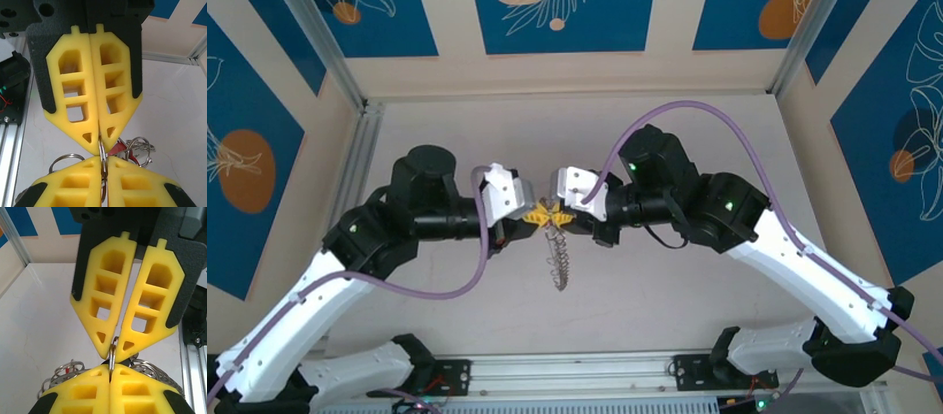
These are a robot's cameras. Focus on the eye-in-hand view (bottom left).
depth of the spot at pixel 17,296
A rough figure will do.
0.72 m

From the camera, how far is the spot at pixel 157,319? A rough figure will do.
0.08 m

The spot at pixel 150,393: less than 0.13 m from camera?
yes

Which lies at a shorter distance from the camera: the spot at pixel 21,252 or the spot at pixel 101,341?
the spot at pixel 101,341

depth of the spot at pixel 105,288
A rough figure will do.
0.09 m

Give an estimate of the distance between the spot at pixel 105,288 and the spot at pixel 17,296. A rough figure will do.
0.73 m

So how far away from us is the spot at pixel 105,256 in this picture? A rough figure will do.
0.08 m

